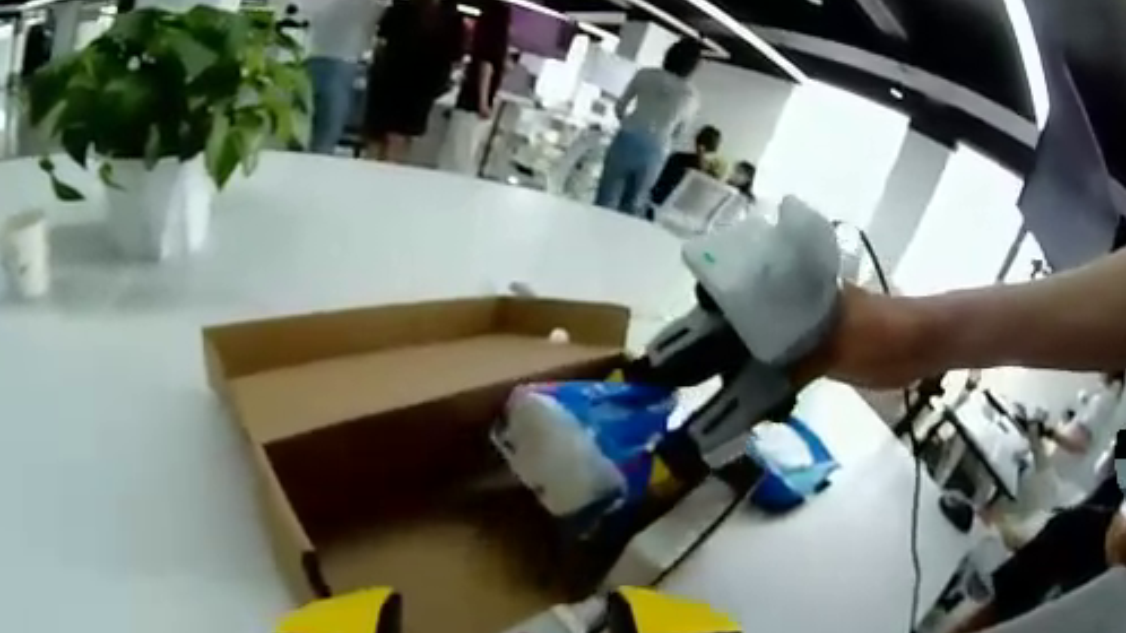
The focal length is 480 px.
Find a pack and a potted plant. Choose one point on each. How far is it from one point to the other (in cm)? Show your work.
Pack: pixel (582, 444), depth ~ 25.2 cm
Potted plant: pixel (159, 93), depth ~ 29.5 cm
Offset in the image plane ~ 47.6 cm
Depth offset = 29.5 - 25.2 = 4.3 cm
Total distance = sqrt(offset in the image plane**2 + depth offset**2) = sqrt(47.6**2 + 4.3**2) = 47.8 cm
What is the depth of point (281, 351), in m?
0.337
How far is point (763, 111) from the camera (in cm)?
470.4
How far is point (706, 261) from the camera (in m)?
0.220
